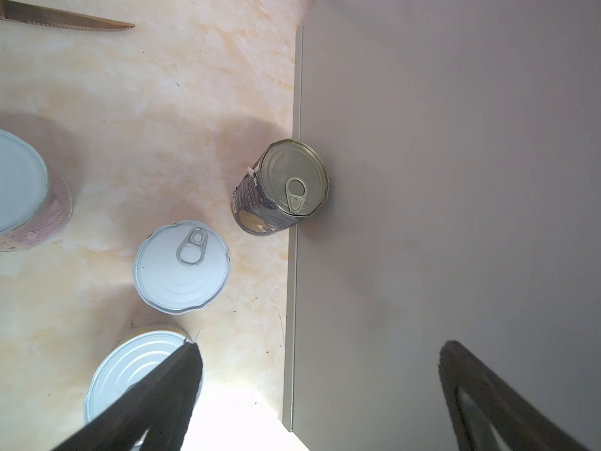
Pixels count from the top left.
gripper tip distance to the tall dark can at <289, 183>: 16 cm.
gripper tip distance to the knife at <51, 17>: 39 cm.
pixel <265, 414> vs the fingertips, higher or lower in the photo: Lower.
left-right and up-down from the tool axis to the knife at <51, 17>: 26 cm left / 14 cm up.
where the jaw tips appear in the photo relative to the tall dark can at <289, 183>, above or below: Below.
